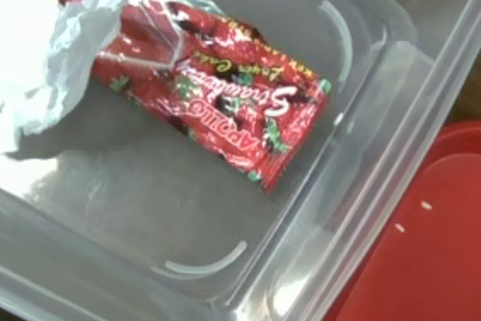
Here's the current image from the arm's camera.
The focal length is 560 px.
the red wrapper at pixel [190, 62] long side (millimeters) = 90
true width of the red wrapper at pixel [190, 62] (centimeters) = 5.2
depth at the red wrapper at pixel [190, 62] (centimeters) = 23.3
